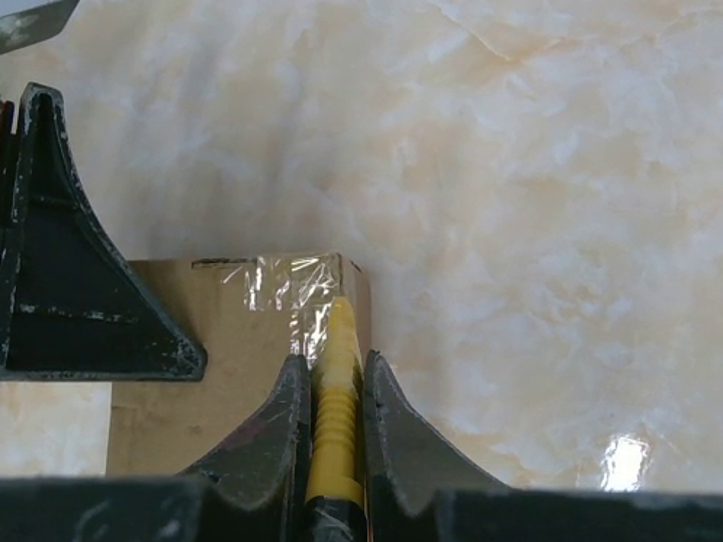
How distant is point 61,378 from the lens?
197 mm

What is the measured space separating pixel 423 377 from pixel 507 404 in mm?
42

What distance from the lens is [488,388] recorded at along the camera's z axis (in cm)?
27.1

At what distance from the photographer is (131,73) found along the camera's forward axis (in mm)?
335

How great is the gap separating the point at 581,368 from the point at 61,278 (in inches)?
8.82

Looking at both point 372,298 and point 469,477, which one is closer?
point 469,477

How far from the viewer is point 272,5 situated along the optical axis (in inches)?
12.90

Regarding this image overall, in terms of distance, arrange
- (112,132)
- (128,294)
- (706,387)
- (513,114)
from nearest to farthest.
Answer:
(128,294)
(706,387)
(513,114)
(112,132)

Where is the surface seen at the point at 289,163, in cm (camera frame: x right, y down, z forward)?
(-3.9, -5.8, 30.8)

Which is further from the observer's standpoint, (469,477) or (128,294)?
(128,294)

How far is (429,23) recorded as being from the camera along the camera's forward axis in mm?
309

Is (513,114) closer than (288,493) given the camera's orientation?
No

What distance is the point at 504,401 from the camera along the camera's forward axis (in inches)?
10.59

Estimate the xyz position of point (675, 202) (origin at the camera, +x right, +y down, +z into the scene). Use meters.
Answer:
(0.150, -0.033, 0.272)

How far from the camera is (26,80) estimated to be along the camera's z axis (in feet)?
1.139

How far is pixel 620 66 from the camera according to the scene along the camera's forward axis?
0.946 ft

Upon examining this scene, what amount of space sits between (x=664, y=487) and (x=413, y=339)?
13.1 centimetres

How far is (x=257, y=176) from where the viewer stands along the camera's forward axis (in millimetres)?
310

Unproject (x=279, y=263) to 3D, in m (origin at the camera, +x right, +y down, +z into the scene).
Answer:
(-0.034, -0.003, 0.236)

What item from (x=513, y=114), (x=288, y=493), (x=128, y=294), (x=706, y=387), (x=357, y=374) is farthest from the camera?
(x=513, y=114)

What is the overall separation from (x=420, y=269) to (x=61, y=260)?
16.1 cm

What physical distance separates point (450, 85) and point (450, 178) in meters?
0.051

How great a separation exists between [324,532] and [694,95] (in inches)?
11.27
